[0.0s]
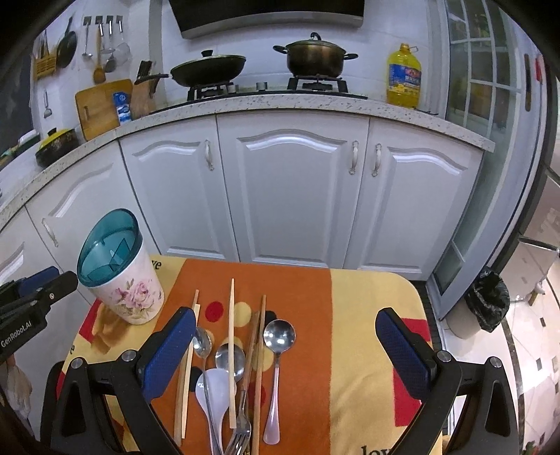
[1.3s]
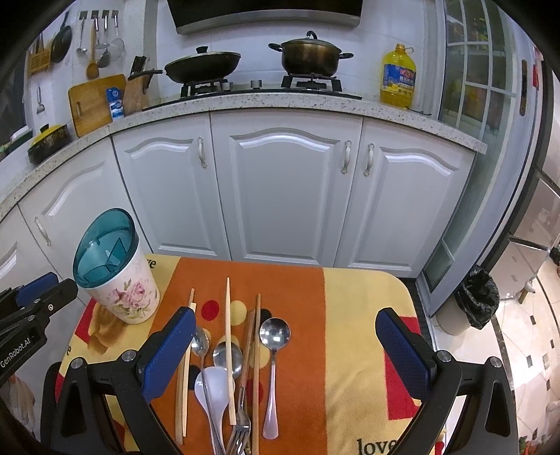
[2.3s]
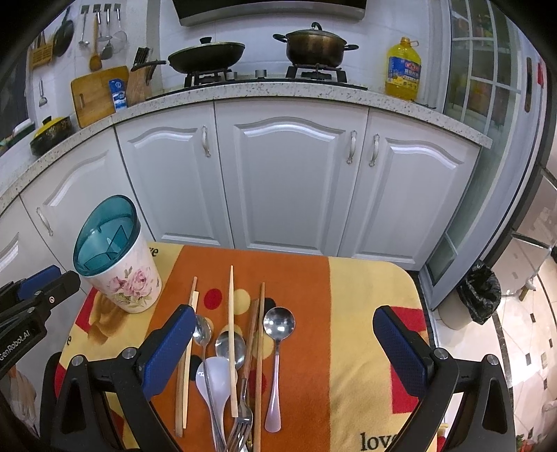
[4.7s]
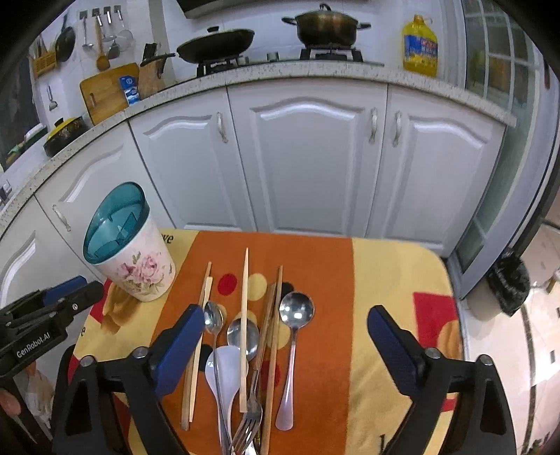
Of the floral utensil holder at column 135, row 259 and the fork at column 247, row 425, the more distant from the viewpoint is the floral utensil holder.
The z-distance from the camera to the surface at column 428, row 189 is 584 mm.
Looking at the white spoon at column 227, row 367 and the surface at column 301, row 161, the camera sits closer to the white spoon at column 227, row 367.
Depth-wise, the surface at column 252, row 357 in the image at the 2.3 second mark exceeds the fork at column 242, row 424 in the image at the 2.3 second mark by 67 mm.
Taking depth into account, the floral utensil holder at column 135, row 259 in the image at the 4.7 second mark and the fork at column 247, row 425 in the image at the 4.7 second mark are 227 mm apart.
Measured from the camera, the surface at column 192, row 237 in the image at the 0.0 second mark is 897 mm away.
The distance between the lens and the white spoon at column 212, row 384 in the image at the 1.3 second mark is 214 mm.
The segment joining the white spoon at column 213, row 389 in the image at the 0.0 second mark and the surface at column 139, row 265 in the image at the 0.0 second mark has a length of 181 mm.
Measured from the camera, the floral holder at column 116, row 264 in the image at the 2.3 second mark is 199 mm away.
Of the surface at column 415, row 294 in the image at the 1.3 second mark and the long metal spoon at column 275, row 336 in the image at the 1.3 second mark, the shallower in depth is the long metal spoon at column 275, row 336 in the image at the 1.3 second mark.
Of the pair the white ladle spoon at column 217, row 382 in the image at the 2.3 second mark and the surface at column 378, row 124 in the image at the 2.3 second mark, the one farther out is the surface at column 378, row 124 in the image at the 2.3 second mark.
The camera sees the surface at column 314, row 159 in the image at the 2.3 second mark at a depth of 605 mm.
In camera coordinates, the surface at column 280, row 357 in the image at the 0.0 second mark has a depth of 246 mm.
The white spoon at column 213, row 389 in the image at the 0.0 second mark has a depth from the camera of 206 mm.
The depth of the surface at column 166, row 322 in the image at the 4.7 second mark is 257 mm.
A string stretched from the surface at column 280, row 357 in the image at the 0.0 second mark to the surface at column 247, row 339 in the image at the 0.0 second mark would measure 50 mm.
